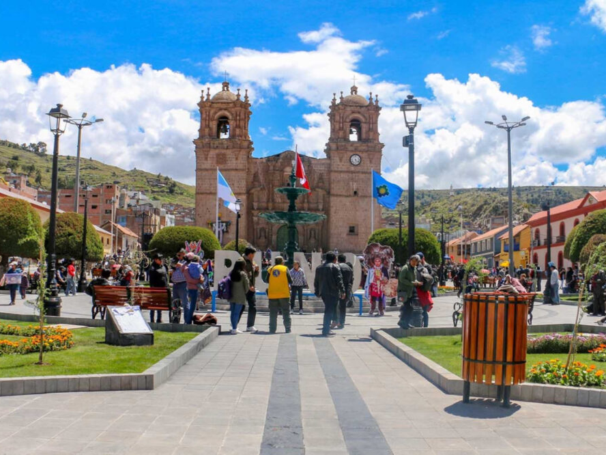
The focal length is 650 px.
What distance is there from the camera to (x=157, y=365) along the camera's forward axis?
6848 millimetres

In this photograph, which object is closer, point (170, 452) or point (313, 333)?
point (170, 452)

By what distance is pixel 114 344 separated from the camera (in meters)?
8.84

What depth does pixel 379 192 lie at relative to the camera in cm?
2887

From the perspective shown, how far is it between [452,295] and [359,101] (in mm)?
30566

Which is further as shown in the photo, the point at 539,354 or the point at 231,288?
the point at 231,288

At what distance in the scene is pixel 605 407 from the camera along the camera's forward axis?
5.73 metres

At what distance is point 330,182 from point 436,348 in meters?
49.0

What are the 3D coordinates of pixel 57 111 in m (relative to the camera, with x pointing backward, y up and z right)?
(-14.92, 2.67, -5.63)

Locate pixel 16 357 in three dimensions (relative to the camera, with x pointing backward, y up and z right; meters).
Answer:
(-7.53, -1.51, -3.32)

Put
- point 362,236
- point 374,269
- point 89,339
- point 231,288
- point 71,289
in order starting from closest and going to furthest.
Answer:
1. point 89,339
2. point 231,288
3. point 374,269
4. point 71,289
5. point 362,236

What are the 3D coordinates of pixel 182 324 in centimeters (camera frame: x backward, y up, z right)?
(-1103, -164, -204)

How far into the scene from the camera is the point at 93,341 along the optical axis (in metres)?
9.21

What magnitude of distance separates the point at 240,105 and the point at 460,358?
1983 inches

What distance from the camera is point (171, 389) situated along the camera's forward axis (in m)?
6.37

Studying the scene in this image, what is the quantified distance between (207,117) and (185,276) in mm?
46063

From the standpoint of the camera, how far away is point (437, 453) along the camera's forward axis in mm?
4284

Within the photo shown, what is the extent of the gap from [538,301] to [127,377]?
21.1m

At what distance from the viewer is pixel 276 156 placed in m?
58.8

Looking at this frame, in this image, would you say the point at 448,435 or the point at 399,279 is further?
the point at 399,279

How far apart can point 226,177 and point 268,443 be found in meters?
52.9

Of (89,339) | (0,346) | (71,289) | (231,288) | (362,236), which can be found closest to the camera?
(0,346)

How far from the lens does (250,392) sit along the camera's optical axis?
248 inches
